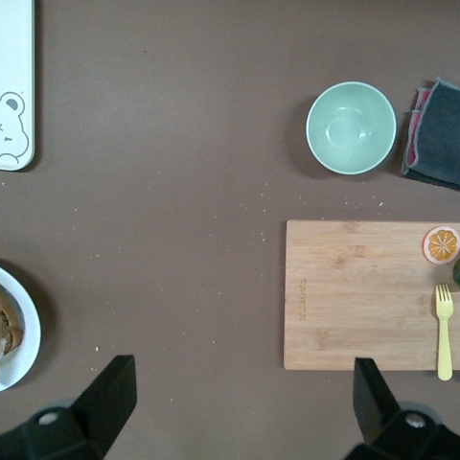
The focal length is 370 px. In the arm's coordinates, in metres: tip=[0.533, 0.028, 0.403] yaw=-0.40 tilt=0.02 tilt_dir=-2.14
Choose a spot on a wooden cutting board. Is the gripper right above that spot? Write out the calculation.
Wooden cutting board: at (360, 280)
Spot straight below the gripper: (263, 235)
Offset right in the picture: about 0.146 m
Offset up in the picture: about -0.068 m
Picture right, in the arm's axes = (cos(yaw), sin(yaw)) = (cos(-0.40), sin(-0.40)) = (0.921, -0.389)
Picture up, in the arm's axes = (-sin(yaw), cos(yaw)) = (0.389, 0.921)
Move = offset right * picture right + offset up * picture up = 0.146 * (0.921, -0.389) + (-0.068) * (0.389, 0.921) = (0.108, -0.119) m
Target = tip + move = (0.533, 0.028) + (0.108, -0.119) = (0.641, -0.091) m
Length of the move = sqrt(0.108^2 + (-0.119)^2) = 0.161 m
Lined up (within 0.02 m)? 0.161 >= 0.02, so no
